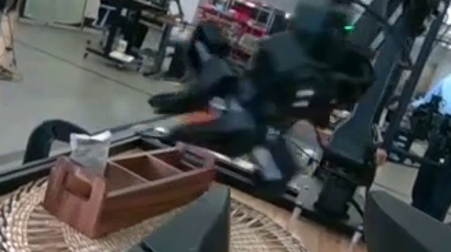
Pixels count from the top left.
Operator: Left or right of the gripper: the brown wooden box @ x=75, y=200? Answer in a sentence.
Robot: I'd say left.
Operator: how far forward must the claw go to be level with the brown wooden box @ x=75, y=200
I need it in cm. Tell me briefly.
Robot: Around 31.5 cm to go.
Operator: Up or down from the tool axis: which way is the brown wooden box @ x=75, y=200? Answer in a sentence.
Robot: Go down.
